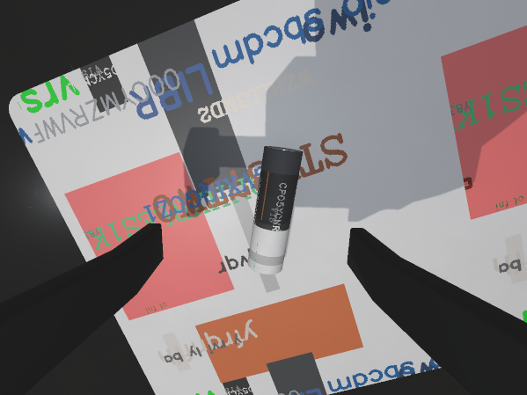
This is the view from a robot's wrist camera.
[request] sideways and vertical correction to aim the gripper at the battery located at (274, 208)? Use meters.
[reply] 0.010 m to the right, then 0.012 m up
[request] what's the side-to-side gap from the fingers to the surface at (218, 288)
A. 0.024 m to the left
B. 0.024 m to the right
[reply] A. 0.024 m to the left
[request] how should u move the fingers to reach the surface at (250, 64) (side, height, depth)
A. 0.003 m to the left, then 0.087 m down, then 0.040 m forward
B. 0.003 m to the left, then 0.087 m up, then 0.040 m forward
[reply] B. 0.003 m to the left, then 0.087 m up, then 0.040 m forward
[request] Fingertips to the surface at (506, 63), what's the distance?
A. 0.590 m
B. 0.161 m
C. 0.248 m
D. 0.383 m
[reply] B. 0.161 m
